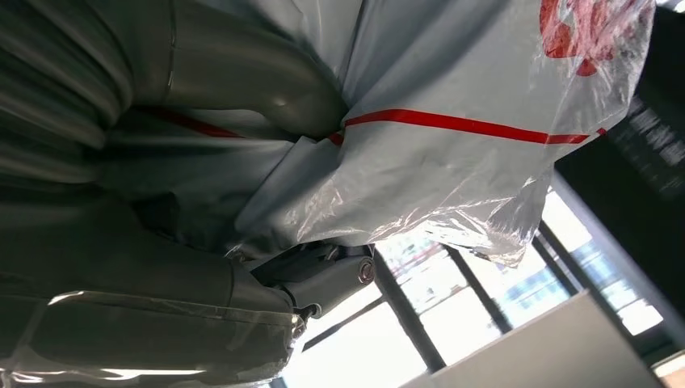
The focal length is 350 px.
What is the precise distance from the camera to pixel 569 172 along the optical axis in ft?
0.972

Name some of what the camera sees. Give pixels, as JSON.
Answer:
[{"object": "package", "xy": [452, 121]}]

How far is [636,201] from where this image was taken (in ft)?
0.907

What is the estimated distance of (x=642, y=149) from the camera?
0.280 meters

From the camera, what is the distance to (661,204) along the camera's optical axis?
0.888 feet

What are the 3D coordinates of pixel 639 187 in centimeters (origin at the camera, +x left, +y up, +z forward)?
(-24.0, 0.9, 27.7)

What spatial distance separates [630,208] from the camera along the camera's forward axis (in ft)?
0.910

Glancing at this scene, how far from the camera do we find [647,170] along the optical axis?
0.908 ft

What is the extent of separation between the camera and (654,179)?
0.900ft

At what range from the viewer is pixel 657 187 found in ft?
0.896

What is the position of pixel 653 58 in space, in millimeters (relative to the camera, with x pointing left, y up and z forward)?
(-261, 117, 288)
